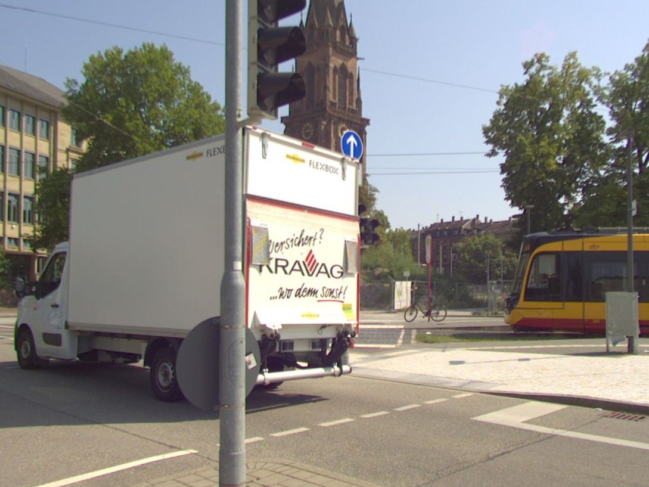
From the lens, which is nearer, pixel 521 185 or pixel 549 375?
pixel 549 375

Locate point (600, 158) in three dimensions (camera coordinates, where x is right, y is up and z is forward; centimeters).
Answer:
(2413, 716, 5171)

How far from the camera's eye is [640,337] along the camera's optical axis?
474 inches

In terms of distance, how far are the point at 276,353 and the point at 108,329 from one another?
3.02 meters

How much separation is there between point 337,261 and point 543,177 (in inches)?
1590

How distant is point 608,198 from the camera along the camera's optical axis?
158 ft

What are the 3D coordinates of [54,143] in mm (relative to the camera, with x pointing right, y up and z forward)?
(-28230, 10117, 63503)

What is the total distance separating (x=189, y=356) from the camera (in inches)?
287

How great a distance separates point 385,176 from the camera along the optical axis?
792 centimetres

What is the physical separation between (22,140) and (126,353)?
5841cm

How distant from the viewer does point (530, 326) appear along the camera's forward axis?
18.9m

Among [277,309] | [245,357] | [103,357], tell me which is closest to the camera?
[277,309]

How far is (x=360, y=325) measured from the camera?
7116 mm

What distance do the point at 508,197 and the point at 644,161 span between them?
11260mm

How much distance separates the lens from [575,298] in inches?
724

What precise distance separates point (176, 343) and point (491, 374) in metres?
5.65

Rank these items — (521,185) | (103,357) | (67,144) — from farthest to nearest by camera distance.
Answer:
1. (67,144)
2. (521,185)
3. (103,357)

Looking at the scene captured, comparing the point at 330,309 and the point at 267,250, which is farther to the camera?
the point at 330,309

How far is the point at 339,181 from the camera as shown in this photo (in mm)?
7228

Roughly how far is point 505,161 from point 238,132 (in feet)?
166

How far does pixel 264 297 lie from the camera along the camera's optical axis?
21.0ft

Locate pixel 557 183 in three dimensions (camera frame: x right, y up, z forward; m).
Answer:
(20.41, 5.06, 51.78)

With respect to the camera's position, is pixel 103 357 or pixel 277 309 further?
pixel 103 357
